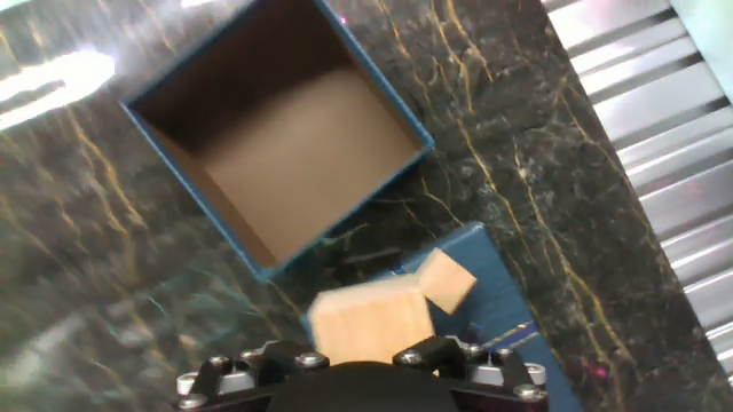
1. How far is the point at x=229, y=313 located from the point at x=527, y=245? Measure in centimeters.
My estimate is 25.6 cm.
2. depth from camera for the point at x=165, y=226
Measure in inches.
17.3 in or so.
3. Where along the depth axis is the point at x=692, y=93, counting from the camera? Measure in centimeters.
Roughly 40.8 cm from the viewpoint.
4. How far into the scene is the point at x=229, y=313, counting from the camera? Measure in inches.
It's roughly 17.4 in from the lens.
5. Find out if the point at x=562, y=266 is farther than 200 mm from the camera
yes
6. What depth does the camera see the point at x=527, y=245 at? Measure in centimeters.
Around 42.3 cm.
